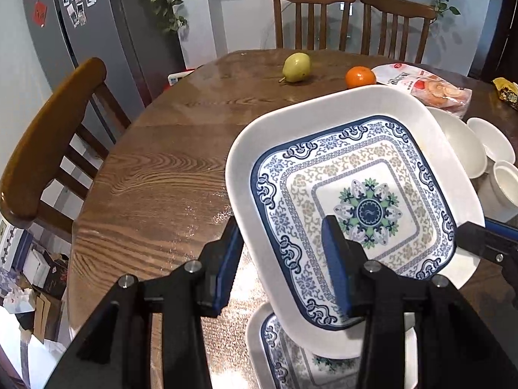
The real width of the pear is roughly 0.054 m.
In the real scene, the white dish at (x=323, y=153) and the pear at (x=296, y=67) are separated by 0.331 m, point to point.
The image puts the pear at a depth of 0.423 m.
